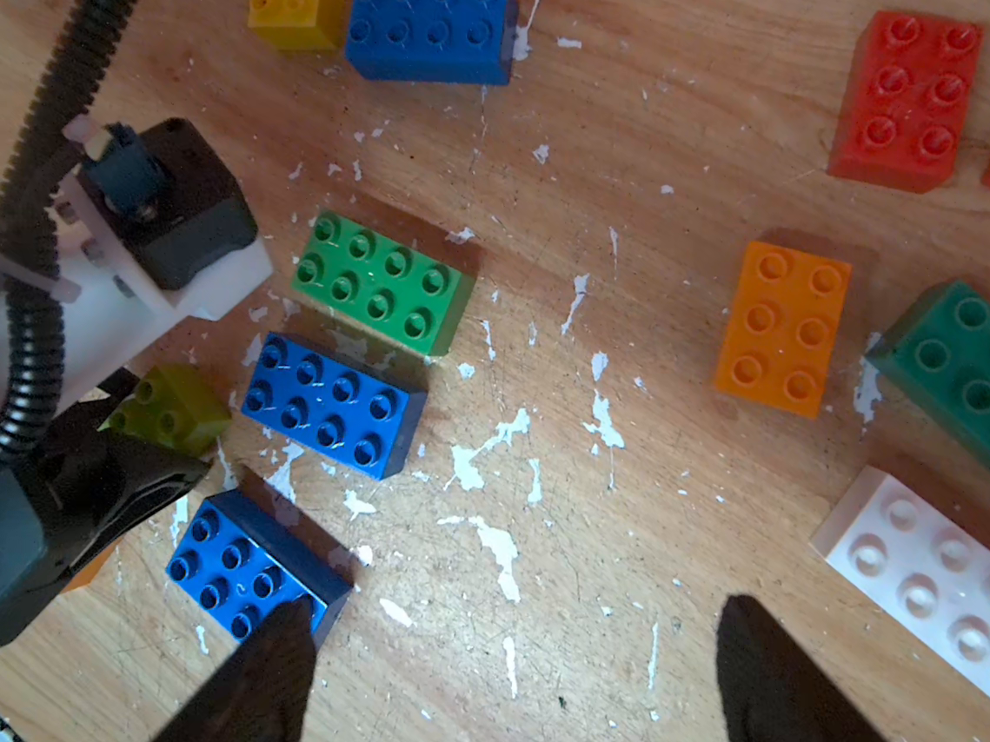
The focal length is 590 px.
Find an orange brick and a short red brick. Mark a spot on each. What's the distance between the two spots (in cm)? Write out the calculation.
Orange brick: at (786, 326), depth ≈ 18.8 cm
Short red brick: at (907, 102), depth ≈ 19.0 cm
Offset in the image plane ≈ 7.9 cm
Depth offset = 19.0 − 18.8 = 0.2 cm
Total distance = √(offset in the image plane² + depth offset²) = √(7.9² + 0.2²) = 7.9 cm
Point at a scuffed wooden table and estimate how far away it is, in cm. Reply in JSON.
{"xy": [677, 89], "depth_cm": 22.4}
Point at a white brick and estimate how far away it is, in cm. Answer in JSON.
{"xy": [954, 593], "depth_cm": 17.0}
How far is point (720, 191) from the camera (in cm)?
21.6
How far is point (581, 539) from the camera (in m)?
0.213
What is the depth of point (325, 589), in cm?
21.9
